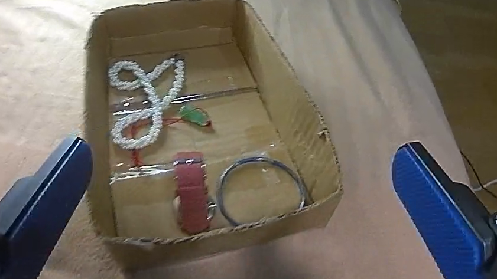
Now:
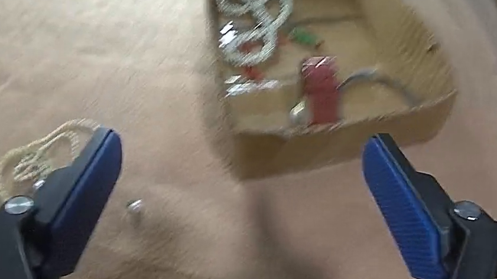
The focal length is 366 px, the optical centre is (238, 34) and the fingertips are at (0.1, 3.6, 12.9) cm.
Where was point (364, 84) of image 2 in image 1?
[254, 168]
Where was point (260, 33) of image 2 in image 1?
[147, 114]
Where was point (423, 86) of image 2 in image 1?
[313, 173]
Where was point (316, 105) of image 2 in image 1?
[184, 209]
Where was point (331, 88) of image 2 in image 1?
[200, 190]
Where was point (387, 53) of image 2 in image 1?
[281, 133]
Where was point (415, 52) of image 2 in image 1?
[308, 135]
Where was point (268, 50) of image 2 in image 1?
[153, 133]
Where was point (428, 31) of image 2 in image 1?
[320, 114]
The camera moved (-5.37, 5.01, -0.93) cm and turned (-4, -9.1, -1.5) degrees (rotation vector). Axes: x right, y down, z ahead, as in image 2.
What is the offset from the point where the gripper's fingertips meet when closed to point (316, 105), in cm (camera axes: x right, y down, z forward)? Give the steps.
In image 1: (184, 209)
Lens distortion: too large to triangulate
Estimated depth ≈ 23.4 cm
Right of the camera ≈ 5.2 cm
Down from the camera ≈ 4.7 cm
Offset = (right, down, depth) - fingertips = (5.2, 4.7, 23.4) - (0.1, 3.6, 12.9) = (5.1, 1.1, 10.5) cm
Would the fingertips close on that exact spot? no
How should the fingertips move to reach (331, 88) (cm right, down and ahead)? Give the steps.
In image 1: (200, 190)
Lens distortion: too large to triangulate
Estimated depth ≈ 23.5 cm
Right of the camera ≈ 6.2 cm
Down from the camera ≈ 3.6 cm
Offset = (right, down, depth) - fingertips = (6.2, 3.6, 23.5) - (0.1, 3.6, 12.9) = (6.1, 0.0, 10.6) cm
Would the fingertips close on that exact spot? no
